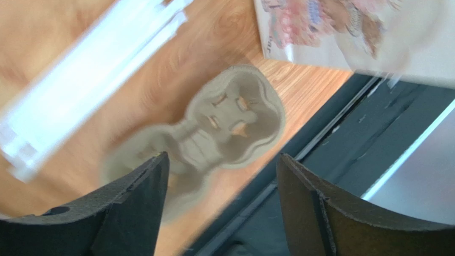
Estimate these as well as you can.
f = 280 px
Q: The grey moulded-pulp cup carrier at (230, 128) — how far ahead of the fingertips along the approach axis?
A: 14.2 cm.
